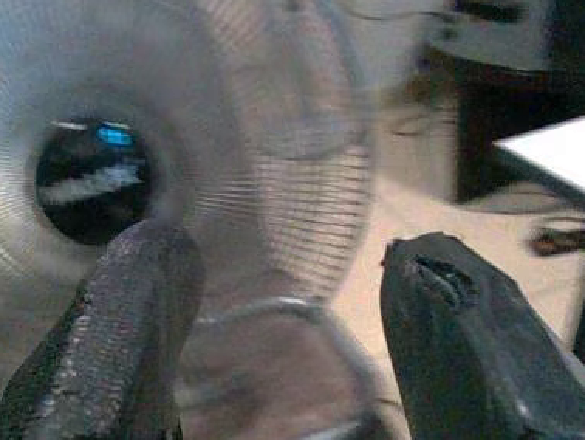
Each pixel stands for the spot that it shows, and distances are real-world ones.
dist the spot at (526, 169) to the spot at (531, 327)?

In the real scene, the spot at (526, 169) and the spot at (531, 327) are separated by 41.6 cm, point to point.

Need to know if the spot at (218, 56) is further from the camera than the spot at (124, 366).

Yes.

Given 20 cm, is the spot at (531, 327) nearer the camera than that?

Yes.

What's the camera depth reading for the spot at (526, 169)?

The depth of the spot at (526, 169) is 45.9 cm.

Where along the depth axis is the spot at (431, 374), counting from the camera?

The depth of the spot at (431, 374) is 8.1 cm.

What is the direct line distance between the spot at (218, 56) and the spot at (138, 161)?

The spot at (138, 161) lies at a distance from the spot at (218, 56) of about 8.9 cm.

